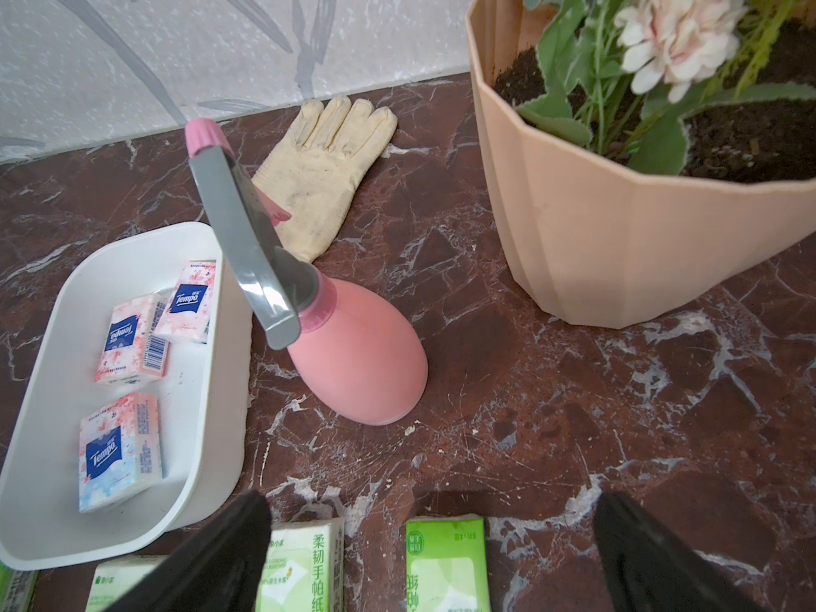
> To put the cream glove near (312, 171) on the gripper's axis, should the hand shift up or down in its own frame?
up
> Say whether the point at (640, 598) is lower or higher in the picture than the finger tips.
Lower
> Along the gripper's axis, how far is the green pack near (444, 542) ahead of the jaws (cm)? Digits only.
7.3
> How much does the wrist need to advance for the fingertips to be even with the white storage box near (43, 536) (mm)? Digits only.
92
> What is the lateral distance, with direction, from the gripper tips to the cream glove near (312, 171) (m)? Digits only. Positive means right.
-0.144
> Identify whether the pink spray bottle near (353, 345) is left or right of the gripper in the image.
left
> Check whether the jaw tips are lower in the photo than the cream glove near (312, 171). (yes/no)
Yes
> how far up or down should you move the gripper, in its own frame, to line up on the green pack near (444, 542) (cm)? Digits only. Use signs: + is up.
-13.7
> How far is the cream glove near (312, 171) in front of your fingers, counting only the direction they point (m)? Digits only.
0.364
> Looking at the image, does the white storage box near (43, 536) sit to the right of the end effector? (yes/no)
No
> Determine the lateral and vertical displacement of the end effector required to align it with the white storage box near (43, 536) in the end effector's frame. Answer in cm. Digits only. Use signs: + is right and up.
(-29.0, -16.8)
